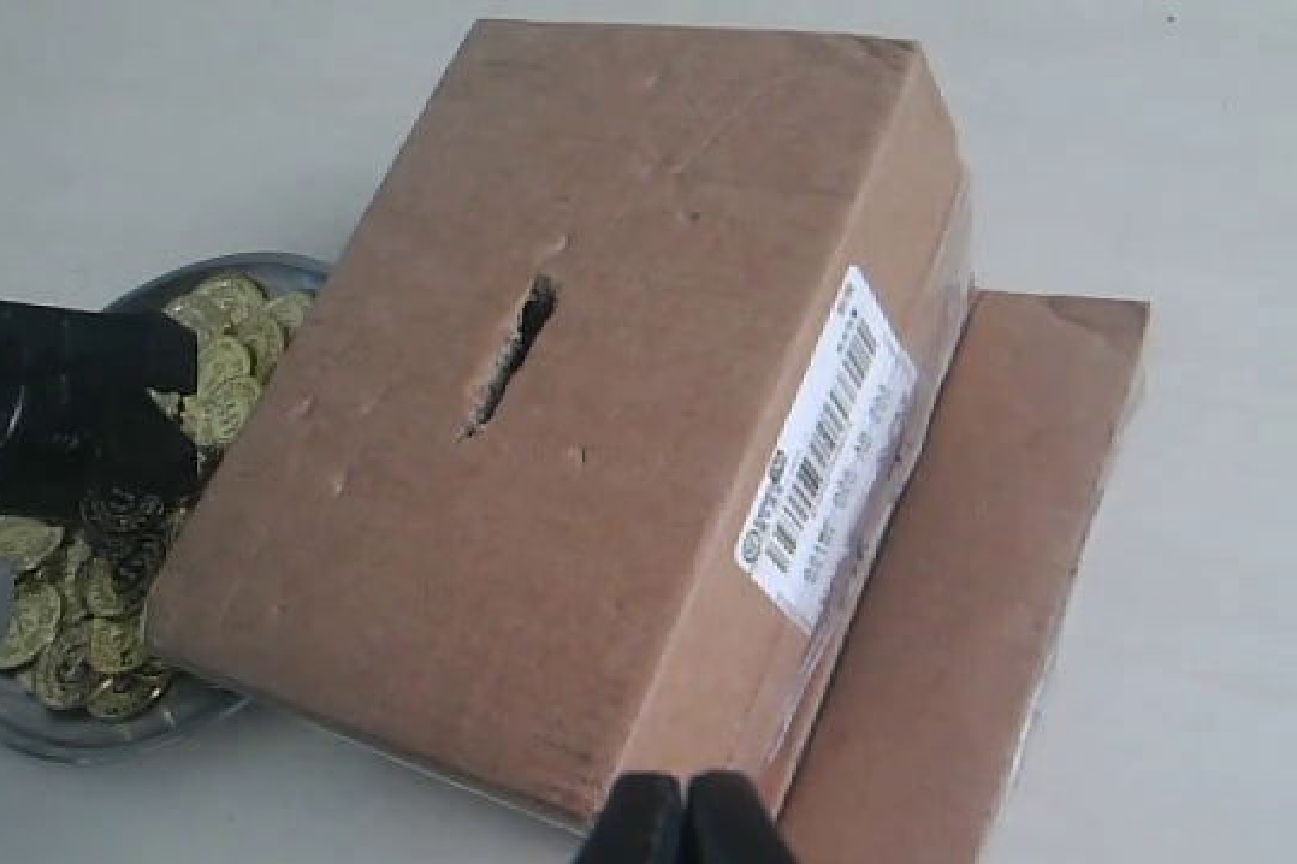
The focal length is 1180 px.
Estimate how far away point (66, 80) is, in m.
0.588
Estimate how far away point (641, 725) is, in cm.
23.1
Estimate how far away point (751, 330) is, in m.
0.259
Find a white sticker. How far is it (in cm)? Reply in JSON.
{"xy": [838, 434], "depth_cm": 27.6}
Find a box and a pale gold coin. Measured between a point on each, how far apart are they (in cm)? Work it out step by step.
Box: pixel (540, 528), depth ≈ 25.5 cm
Pale gold coin: pixel (37, 612), depth ≈ 42.9 cm
Gap in the image plane ≈ 20.2 cm
Depth gap = 42.9 − 25.5 = 17.4 cm
Distance = √(gap in the image plane² + depth gap²) = √(20.2² + 17.4²) = 26.7 cm
